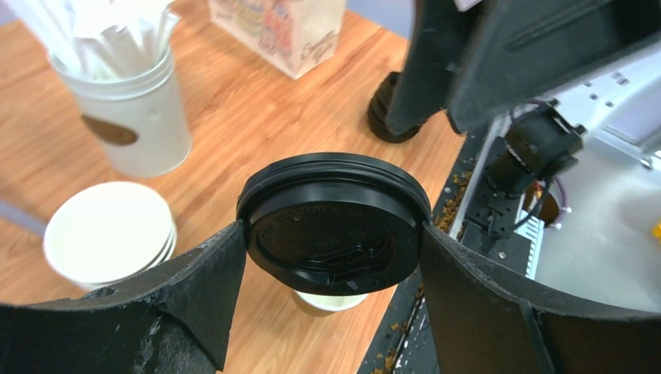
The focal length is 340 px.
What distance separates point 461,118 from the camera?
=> 12.9 cm
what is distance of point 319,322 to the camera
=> 37.7 cm
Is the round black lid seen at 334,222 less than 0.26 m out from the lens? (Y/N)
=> Y
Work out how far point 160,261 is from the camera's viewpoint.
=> 27.6 cm
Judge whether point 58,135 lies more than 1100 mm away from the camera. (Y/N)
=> N
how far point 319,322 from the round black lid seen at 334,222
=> 28.0 cm
